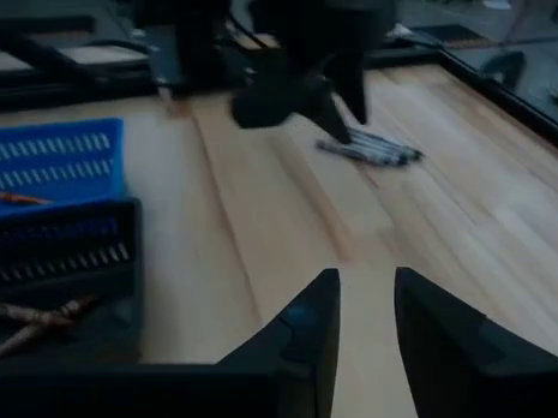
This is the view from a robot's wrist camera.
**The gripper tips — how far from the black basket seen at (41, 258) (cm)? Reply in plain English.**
Approximately 26.1 centimetres.

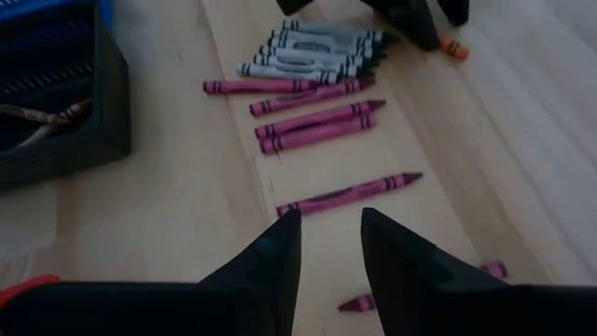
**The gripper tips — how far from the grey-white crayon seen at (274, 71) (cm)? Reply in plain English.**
Approximately 15.2 centimetres.

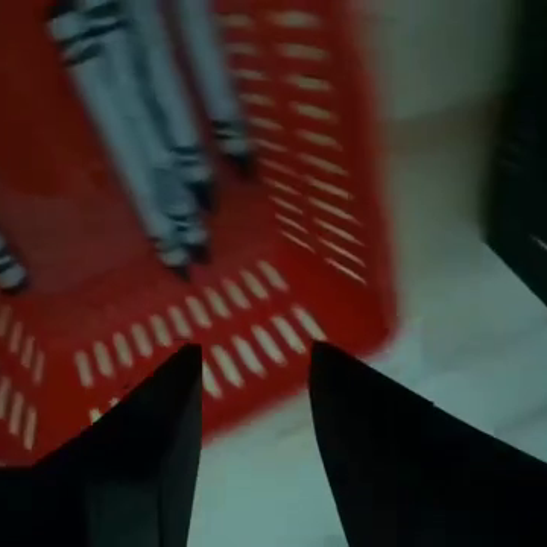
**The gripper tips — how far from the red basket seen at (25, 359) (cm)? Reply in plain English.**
Approximately 7.8 centimetres.

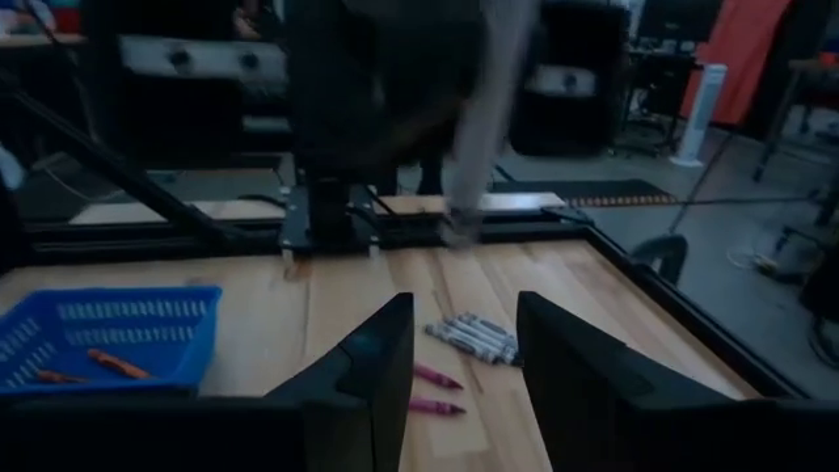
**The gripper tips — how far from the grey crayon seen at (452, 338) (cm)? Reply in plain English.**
Approximately 30.8 centimetres.

